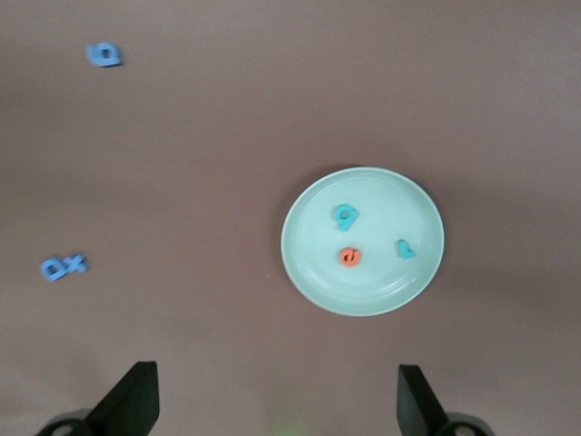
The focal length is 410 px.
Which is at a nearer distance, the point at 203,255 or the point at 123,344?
the point at 203,255

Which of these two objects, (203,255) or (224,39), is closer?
(224,39)

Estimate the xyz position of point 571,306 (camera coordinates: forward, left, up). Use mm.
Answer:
(520, -374, -119)

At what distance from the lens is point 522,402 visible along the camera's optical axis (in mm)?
579

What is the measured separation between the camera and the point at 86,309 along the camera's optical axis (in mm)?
603

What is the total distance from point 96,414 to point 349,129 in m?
0.412

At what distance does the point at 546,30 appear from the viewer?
1.371ft

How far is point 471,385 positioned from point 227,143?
48.5 centimetres

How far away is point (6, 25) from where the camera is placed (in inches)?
18.84

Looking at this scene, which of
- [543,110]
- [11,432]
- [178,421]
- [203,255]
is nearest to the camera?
[543,110]

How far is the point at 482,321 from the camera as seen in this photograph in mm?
541

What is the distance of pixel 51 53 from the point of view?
484 millimetres

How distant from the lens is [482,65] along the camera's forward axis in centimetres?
43.6

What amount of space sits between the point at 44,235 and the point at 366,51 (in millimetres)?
484

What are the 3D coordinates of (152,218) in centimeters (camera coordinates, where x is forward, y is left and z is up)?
(54.2, 18.1, -0.1)

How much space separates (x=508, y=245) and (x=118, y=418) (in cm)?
50.4

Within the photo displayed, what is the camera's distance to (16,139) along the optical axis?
0.525 m

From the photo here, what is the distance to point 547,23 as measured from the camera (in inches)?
16.37

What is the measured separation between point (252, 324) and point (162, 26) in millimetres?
395

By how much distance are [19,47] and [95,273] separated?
29.3 cm

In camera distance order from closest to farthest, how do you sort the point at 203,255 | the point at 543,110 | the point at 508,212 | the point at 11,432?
the point at 543,110, the point at 508,212, the point at 203,255, the point at 11,432

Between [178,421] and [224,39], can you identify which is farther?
[178,421]

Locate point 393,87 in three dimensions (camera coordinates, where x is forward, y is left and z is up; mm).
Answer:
(455, -116, 146)
